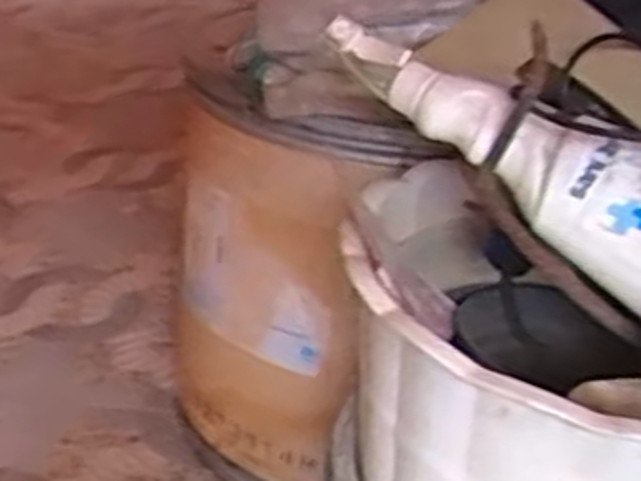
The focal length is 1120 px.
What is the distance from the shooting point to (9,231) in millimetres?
1521

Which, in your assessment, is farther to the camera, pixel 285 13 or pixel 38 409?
pixel 38 409

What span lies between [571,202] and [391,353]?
12.9 cm

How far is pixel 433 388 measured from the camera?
585mm

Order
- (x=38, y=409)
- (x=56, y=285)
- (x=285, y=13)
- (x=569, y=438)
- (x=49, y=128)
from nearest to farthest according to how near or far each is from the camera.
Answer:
1. (x=569, y=438)
2. (x=285, y=13)
3. (x=38, y=409)
4. (x=56, y=285)
5. (x=49, y=128)

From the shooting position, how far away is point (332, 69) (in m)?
0.826

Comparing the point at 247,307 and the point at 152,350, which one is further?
the point at 152,350

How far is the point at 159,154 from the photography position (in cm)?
165.1

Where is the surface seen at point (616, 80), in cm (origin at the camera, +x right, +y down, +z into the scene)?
(19.0, -10.3, 73.5)

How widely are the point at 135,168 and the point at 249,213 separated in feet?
2.382

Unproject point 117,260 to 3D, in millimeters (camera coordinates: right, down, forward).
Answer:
(-259, 25, 1417)

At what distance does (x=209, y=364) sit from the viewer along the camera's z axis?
103.7cm

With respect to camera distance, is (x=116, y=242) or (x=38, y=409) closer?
(x=38, y=409)

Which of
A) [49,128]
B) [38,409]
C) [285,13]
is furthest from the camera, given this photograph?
[49,128]

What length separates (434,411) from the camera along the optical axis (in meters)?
0.595

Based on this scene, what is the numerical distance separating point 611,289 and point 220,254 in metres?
0.447

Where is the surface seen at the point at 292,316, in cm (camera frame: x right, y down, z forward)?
(-2.4, 6.5, 95.6)

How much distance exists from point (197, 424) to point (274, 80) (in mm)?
383

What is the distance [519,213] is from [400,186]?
0.139m

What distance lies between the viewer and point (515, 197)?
2.102 feet

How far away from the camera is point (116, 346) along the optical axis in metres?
1.235

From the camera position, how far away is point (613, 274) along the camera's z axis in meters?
0.605

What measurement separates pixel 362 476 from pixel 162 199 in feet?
3.000
